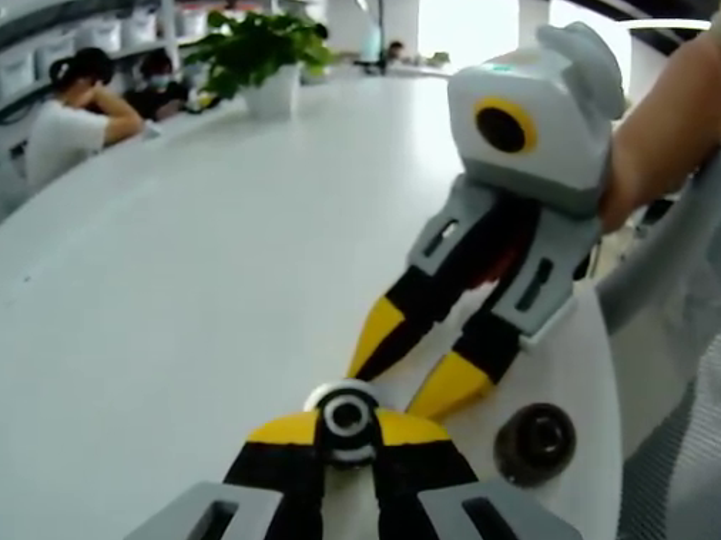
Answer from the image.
Point [369, 59] is how far from point [448, 428]? Report lengths in centimeters. No need to be exact.
Answer: 210
Tell me how far into the scene point [372, 160] sits, measured from the camera. Report lengths in centimeters. No need to be exact.
Answer: 40
How far apart are point [372, 160] and point [416, 230] in real space, point to point? Report lengths in centimeters. No need to be exact.
Answer: 18
Looking at this photo, is point [448, 428] or point [416, 230] farther from where the picture was taken?
Answer: point [416, 230]
Of the two, point [369, 59] and point [358, 359], which is closest to the camera?
Answer: point [358, 359]
Going by depth from the camera, is point [446, 240] the nearer one relative to point [107, 321]? Answer yes or no.
Answer: Yes
